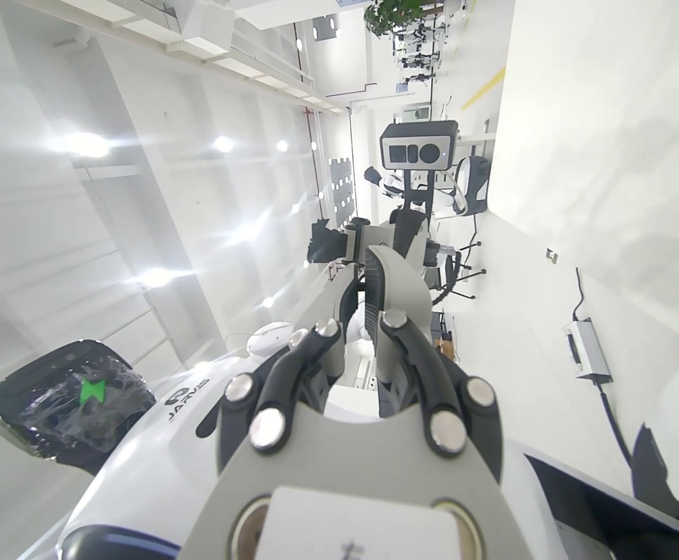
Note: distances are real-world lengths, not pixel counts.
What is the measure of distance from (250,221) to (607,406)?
5.888 m

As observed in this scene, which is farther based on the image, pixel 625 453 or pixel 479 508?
pixel 625 453

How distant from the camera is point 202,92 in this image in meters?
4.460

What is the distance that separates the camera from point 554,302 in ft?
4.880

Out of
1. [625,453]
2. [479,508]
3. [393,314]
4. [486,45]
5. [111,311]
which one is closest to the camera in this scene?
[479,508]

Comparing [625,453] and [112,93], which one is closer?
[625,453]

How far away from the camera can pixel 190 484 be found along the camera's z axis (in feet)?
0.996

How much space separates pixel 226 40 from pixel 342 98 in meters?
3.384

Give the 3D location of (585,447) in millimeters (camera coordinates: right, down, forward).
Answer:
(1114, 916, 1163)

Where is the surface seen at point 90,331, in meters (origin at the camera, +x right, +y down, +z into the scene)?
(-3.699, 0.956, 3.246)

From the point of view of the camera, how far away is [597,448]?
109.5 cm

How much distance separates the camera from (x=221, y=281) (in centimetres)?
482.4

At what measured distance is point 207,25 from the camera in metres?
3.655

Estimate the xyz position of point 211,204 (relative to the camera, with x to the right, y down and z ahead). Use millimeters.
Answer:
(-2910, -1135, 4636)

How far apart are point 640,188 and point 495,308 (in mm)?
2681

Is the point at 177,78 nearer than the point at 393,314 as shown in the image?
No

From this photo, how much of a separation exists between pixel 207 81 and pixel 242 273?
3788mm

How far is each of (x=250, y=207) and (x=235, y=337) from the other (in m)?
2.921

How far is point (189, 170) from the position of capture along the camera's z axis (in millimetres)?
4270

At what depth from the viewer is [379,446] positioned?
0.180 feet

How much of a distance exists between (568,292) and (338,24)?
759.4 centimetres

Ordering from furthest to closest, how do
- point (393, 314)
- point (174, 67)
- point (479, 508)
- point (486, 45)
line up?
point (174, 67), point (486, 45), point (393, 314), point (479, 508)

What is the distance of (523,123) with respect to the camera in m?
0.423
